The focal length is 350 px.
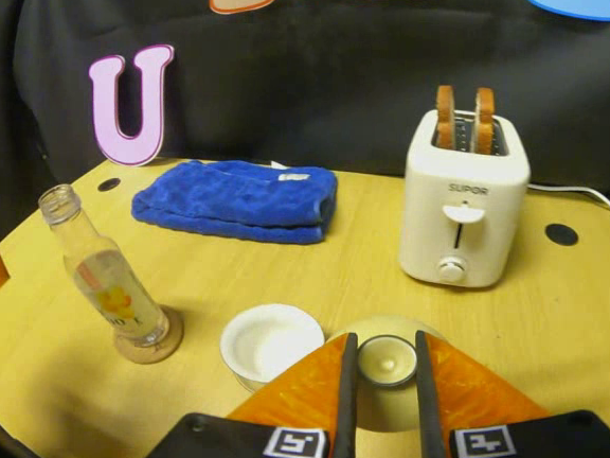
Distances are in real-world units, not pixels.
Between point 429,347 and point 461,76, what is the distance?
1.526 ft

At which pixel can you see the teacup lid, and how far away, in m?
(384, 358), 0.131 m

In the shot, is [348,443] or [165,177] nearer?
[348,443]

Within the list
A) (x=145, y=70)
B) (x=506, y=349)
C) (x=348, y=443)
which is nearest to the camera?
(x=348, y=443)

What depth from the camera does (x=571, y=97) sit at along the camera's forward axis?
0.35 m

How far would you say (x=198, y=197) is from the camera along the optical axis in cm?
53.9

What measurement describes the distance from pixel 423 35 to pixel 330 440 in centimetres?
53.1

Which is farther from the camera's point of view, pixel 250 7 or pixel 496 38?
pixel 250 7

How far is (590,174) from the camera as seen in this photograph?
0.40m

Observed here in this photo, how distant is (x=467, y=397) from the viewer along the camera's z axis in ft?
0.29

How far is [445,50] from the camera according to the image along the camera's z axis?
40.4 centimetres

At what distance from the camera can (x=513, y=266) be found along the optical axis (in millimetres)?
369

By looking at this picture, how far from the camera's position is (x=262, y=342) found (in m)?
0.30

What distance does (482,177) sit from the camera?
0.27 meters

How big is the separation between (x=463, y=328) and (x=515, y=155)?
213 mm

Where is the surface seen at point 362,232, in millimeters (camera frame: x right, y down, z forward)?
(81, 6, 477)

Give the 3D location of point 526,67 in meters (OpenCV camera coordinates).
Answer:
(0.307, -0.264, 0.359)

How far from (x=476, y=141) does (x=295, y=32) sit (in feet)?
1.19

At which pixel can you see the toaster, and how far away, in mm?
[463,200], 283 mm
